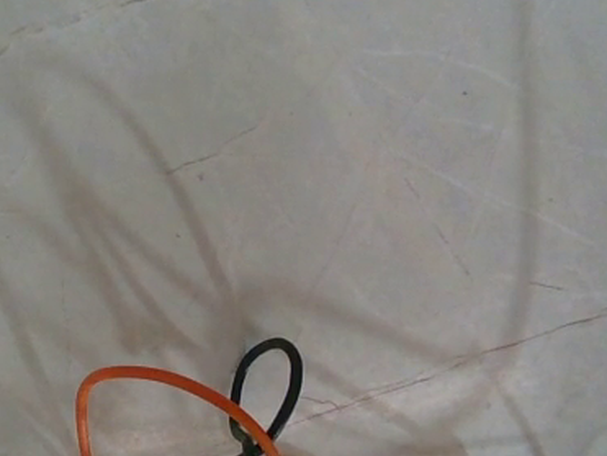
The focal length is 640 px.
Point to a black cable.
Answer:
(296,376)

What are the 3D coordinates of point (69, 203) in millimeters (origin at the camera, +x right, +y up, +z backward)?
(-39, 4, -104)

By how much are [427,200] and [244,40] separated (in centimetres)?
4.1

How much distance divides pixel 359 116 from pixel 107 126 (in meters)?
0.041

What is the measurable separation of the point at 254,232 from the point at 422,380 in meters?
0.043

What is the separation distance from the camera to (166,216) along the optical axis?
0.107 meters

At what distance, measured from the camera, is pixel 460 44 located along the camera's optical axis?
0.109 m

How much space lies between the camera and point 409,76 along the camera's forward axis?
10.9cm

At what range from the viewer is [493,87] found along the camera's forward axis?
0.112 m

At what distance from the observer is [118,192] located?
105 mm

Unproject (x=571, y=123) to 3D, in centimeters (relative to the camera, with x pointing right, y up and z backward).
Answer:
(4.6, 1.8, -11.6)

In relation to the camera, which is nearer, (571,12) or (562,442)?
(571,12)

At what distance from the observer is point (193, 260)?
110 mm

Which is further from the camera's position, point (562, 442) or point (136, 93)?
point (562, 442)

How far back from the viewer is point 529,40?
11.1 centimetres

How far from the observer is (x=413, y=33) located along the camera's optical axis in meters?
0.107

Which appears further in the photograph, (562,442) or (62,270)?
(562,442)

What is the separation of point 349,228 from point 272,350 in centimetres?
2.6
